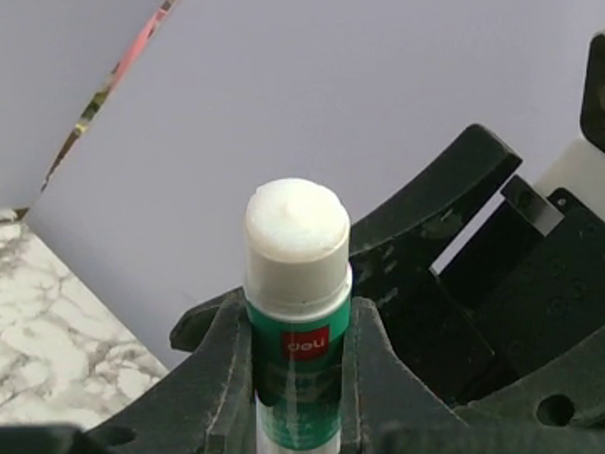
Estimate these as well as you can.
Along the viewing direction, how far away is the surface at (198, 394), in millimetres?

Roughly 91 millimetres

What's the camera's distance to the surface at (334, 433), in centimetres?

Roughly 14.7 centimetres

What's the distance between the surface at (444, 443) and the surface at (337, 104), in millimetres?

Roughly 781 millimetres

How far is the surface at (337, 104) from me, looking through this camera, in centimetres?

Roughly 79.8 centimetres

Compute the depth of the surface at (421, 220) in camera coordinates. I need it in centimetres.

Roughly 20.7 centimetres

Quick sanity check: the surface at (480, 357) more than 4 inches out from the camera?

Yep

